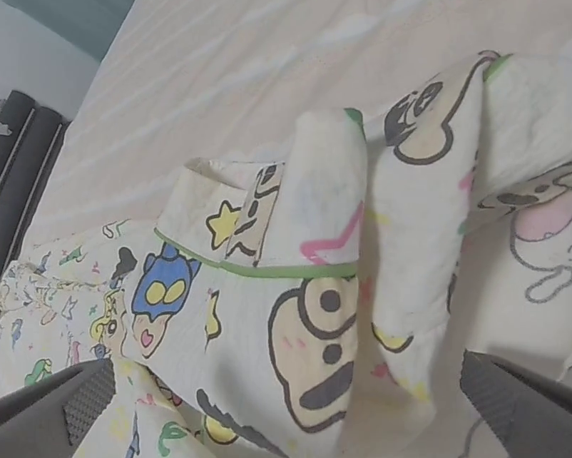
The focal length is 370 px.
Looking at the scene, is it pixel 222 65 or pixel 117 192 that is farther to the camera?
pixel 117 192

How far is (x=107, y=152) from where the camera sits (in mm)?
398

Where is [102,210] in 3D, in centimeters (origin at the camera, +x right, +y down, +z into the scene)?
(-18.2, -1.6, 34.2)

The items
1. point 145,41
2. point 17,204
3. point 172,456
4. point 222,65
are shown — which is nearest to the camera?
point 172,456

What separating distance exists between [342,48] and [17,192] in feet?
6.558

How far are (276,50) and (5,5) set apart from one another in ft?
7.830

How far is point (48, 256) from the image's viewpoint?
381mm

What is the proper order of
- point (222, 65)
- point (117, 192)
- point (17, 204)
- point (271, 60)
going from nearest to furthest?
point (271, 60) < point (222, 65) < point (117, 192) < point (17, 204)

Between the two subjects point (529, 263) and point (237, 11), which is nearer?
point (529, 263)

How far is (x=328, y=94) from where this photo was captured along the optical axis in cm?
18.7

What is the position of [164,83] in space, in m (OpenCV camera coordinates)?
(-0.130, -0.152, 0.361)

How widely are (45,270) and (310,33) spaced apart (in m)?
0.367

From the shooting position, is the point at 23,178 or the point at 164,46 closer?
the point at 164,46

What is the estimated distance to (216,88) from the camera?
0.892ft

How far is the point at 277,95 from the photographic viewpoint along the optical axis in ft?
0.702

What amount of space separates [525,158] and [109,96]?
1.870 feet

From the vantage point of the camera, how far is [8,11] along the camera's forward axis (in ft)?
5.166

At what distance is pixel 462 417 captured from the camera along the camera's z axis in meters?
0.102

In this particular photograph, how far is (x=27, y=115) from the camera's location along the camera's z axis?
170.0cm

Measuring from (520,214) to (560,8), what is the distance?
0.098m

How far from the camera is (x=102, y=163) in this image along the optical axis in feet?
1.292

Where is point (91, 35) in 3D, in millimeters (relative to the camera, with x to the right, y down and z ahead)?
(-1187, -1146, 1875)

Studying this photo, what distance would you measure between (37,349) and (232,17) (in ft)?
1.192
